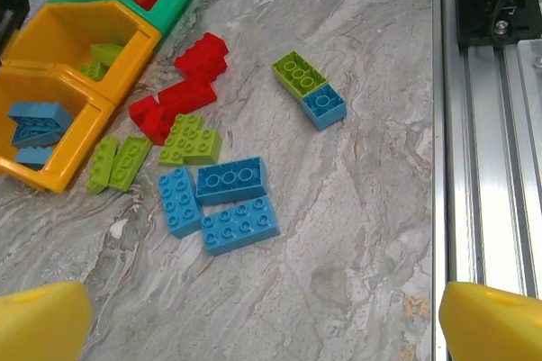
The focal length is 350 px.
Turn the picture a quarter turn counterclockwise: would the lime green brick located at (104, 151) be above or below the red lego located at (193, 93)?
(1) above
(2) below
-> (2)
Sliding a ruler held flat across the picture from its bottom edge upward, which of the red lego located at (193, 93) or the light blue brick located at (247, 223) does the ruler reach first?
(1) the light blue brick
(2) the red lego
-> (1)
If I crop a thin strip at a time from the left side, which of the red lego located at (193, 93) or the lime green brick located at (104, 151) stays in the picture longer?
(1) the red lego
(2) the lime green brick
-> (1)
